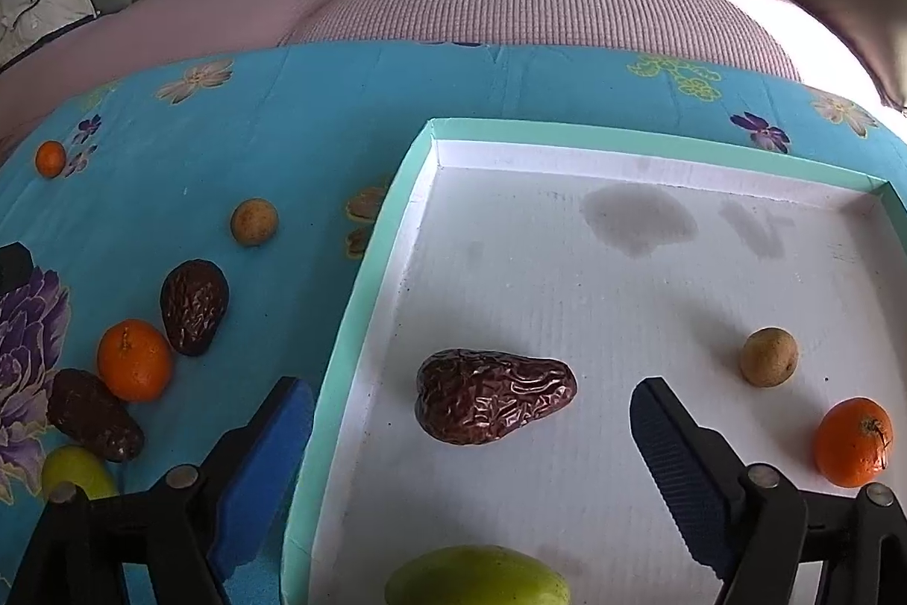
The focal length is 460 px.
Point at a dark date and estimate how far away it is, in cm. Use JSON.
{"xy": [472, 395], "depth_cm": 13.9}
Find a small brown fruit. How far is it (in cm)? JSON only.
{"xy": [770, 351], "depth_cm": 14.9}
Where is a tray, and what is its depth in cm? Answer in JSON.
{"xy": [626, 256], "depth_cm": 20.6}
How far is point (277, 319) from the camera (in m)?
0.198
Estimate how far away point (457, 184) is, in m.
0.242
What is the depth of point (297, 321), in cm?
19.7
